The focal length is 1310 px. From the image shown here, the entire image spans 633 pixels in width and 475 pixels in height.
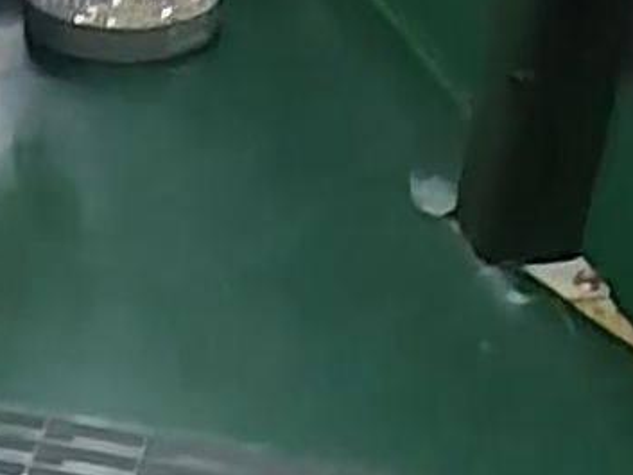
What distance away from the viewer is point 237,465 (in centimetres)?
46.6

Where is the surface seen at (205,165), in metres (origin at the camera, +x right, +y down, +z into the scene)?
(-0.055, -0.035, 0.650)

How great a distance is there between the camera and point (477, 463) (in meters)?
0.47

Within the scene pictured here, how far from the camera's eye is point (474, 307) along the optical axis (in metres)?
0.56

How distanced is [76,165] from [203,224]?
8.5cm

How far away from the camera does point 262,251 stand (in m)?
0.60

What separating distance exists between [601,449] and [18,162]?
12.71 inches

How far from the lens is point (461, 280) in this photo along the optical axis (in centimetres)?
57.8

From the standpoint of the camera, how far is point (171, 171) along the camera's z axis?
64.1 cm

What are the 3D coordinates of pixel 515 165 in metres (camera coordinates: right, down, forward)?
(0.085, -0.031, 0.592)

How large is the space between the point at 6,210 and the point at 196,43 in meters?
0.18

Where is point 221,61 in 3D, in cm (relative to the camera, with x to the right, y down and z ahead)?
(-5.3, -9.9, 73.9)

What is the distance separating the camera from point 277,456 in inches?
18.63

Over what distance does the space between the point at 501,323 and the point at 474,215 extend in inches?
2.59

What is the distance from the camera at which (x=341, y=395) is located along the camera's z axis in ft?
1.75

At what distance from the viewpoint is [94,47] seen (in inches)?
28.72

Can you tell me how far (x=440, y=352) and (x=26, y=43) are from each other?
1.069 ft
